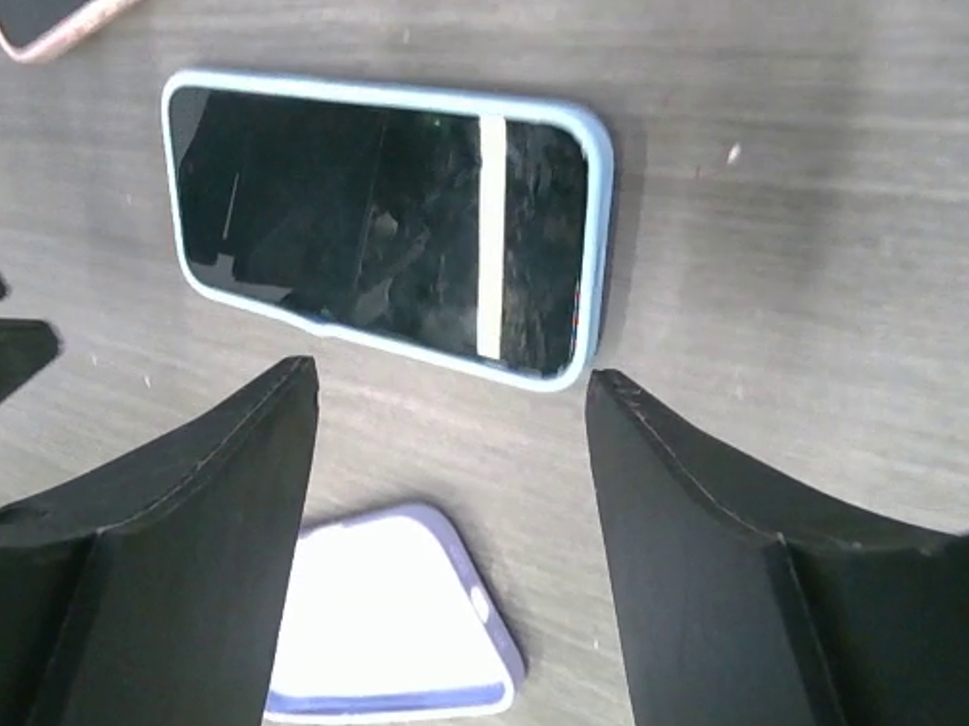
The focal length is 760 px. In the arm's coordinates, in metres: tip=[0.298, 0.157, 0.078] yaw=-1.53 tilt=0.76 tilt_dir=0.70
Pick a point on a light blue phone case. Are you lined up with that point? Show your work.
Light blue phone case: pixel (600, 217)
Going straight down, the gripper lands at: (558, 308)
Gap right in the picture ≈ 0.010 m
Gap up in the picture ≈ 0.025 m
Picture right, in the arm's axes = (cos(yaw), sin(yaw)) = (cos(-1.53), sin(-1.53)) = (0.041, -0.999)
Picture up, in the arm's axes = (-sin(yaw), cos(yaw)) = (0.999, 0.041)
Move = gap right × picture right + gap up × picture up = 0.010 × (0.041, -0.999) + 0.025 × (0.999, 0.041) = (0.025, -0.009) m
Goal = tip + move = (0.298, 0.157) + (0.025, -0.009) = (0.323, 0.148) m
Distance to move = √(0.025² + (-0.009)²) = 0.027 m
Lined up (within 0.02 m)? 0.027 ≥ 0.02, so no
